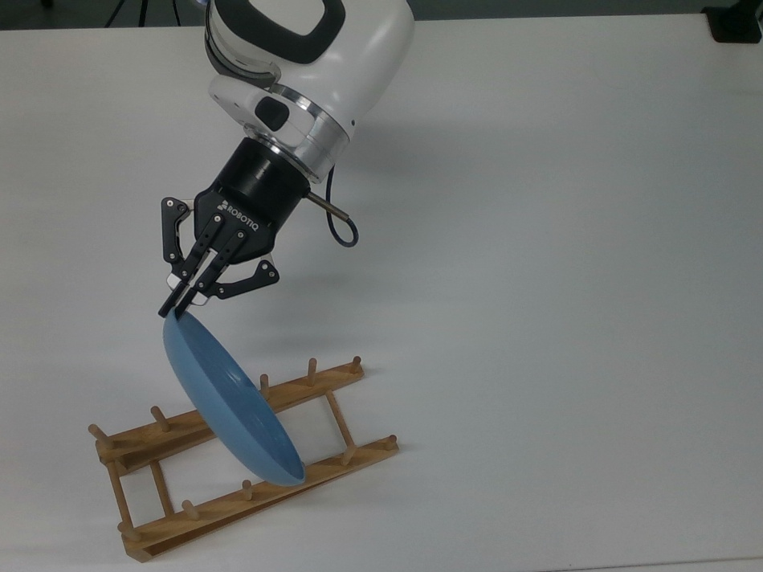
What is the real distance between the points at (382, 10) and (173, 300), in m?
0.32
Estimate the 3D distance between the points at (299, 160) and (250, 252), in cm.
9.3
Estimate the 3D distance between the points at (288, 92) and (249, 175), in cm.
8.0
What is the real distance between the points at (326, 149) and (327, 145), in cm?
0.4
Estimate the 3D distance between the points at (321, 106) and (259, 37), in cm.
7.8
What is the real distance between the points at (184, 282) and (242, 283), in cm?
5.2
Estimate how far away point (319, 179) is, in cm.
66.9
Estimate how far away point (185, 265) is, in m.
0.64
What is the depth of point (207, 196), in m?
0.64
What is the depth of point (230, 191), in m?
0.63
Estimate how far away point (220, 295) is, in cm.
64.0
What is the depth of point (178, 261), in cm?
64.4
